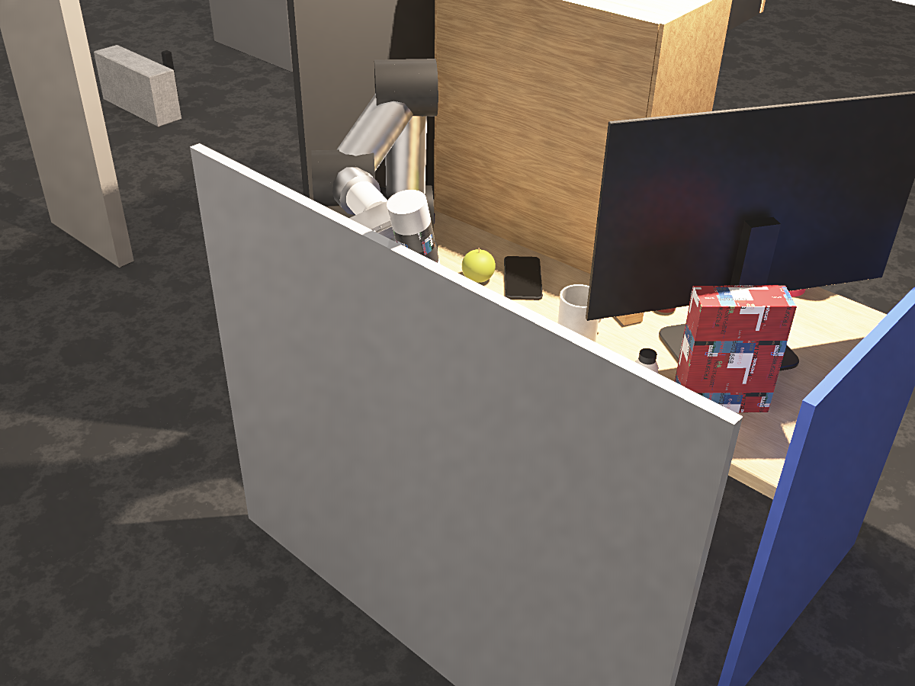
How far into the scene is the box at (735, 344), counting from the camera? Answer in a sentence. I'd estimate 158 centimetres.
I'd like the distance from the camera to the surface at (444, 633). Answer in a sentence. The camera is 185 centimetres from the surface at (444, 633).
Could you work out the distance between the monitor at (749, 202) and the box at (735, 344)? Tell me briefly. Around 24 centimetres.
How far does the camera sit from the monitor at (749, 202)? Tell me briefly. Depth: 162 centimetres.
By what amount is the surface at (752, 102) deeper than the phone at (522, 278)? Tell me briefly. 234 centimetres behind.
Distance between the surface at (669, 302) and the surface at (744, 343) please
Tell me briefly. Looks like 17 centimetres.
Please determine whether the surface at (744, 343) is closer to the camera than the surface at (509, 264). Yes
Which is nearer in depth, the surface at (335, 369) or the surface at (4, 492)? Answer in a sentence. The surface at (335, 369) is in front.
